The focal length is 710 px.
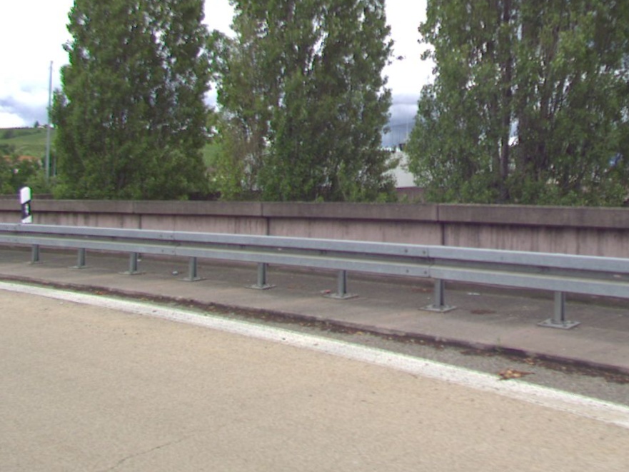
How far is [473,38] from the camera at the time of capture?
660 inches

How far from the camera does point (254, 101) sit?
22843 mm

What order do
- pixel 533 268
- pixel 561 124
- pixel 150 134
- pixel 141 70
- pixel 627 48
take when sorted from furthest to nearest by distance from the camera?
pixel 150 134
pixel 141 70
pixel 627 48
pixel 561 124
pixel 533 268

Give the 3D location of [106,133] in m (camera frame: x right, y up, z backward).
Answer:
(-7.53, 3.74, -27.47)

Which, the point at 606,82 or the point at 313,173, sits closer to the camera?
the point at 606,82

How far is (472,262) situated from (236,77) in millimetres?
17807

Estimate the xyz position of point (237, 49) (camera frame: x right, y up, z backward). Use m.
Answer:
(-2.40, 5.72, -22.68)

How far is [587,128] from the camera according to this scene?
16.2 meters

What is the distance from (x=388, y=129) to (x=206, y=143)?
8381 millimetres

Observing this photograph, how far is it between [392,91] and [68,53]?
1279 cm

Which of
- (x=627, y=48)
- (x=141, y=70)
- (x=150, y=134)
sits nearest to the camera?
(x=627, y=48)

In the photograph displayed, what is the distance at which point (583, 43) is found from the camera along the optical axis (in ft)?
50.2

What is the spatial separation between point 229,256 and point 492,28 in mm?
11090

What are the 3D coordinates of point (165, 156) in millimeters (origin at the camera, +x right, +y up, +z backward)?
(-5836, 3131, -29516)

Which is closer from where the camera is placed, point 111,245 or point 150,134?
point 111,245

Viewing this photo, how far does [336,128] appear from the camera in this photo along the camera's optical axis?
25302 mm

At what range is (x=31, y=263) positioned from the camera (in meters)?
12.6

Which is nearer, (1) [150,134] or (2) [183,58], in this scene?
(2) [183,58]

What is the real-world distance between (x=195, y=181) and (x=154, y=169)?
2991 millimetres

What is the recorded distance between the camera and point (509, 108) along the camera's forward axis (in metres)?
16.1

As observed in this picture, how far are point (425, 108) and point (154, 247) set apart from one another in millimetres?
9742

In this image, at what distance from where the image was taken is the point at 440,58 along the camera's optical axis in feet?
55.7

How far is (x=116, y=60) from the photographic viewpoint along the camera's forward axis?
27916 mm
